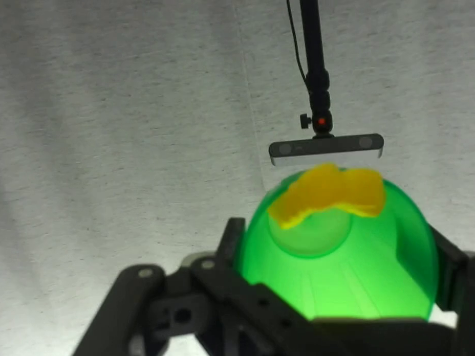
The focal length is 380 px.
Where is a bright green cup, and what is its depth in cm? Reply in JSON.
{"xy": [349, 266], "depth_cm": 15.9}
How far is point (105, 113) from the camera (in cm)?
105.3
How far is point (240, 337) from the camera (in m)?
0.098
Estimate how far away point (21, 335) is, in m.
1.397
